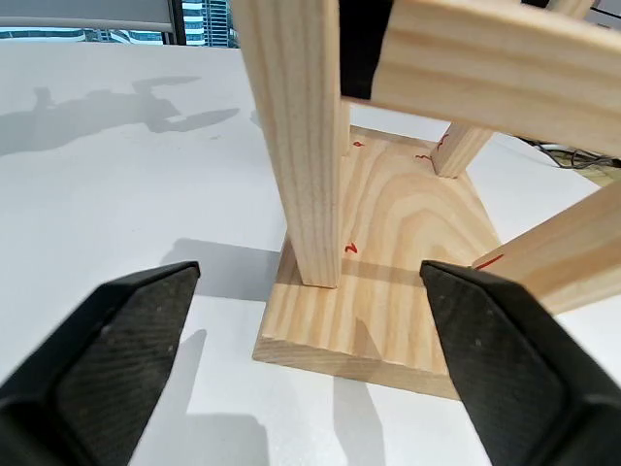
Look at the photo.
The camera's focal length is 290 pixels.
Find which of the spot at column 316, row 382 and the spot at column 522, row 304 lies farther from the camera. -> the spot at column 316, row 382
depth of the spot at column 299, row 396 -> 0.143 metres
How much distance separates the camera from the spot at column 381, row 351? -> 0.131 metres
How far back from the lens is the spot at column 507, row 256? -> 0.129 metres
Does the spot at column 337, row 372 appear deeper in the image than the spot at column 607, row 268? -> yes
Straight-line distance, the spot at column 507, row 256 to the spot at column 299, row 396? -> 0.115 metres
